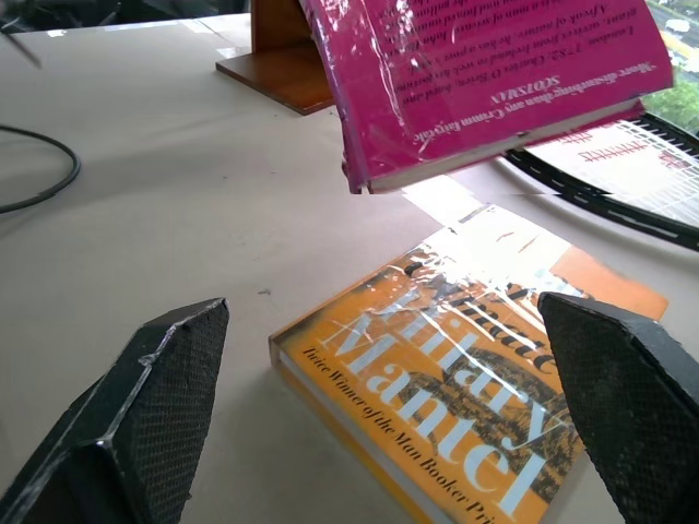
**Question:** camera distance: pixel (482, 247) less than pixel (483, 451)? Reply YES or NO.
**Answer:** NO

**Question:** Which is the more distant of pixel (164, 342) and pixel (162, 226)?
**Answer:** Pixel (162, 226)

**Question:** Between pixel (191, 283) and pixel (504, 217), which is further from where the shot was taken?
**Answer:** Pixel (504, 217)

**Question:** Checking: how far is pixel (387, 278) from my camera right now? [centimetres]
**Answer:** 27.8 cm

